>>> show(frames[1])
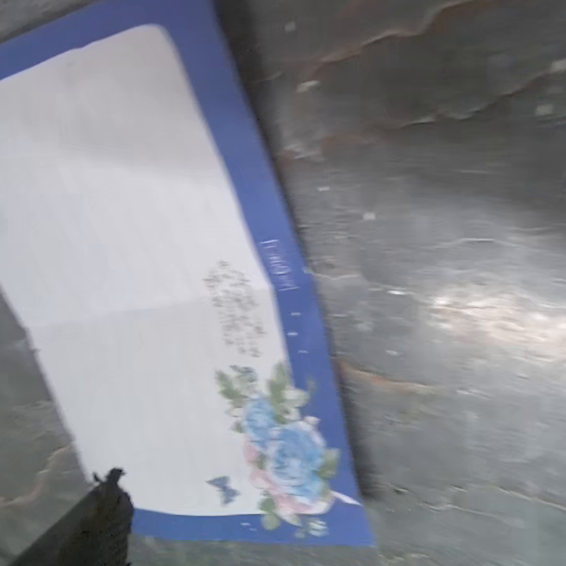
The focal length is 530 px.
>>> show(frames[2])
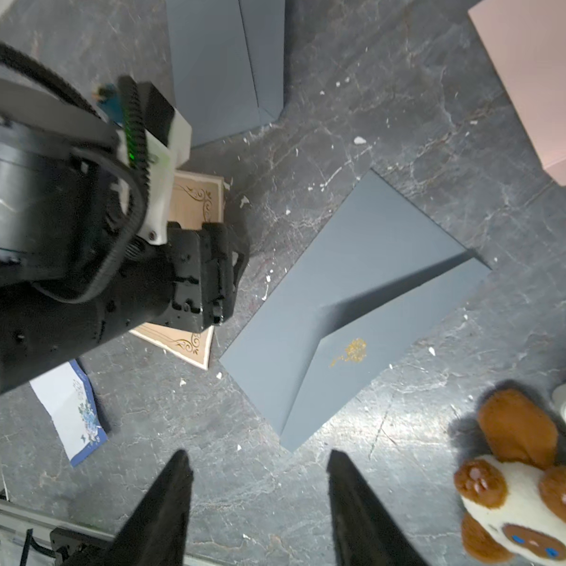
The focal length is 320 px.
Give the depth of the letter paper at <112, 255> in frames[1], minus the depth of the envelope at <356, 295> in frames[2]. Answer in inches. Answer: -3.4in
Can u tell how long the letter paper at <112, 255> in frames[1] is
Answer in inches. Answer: approximately 6.8in
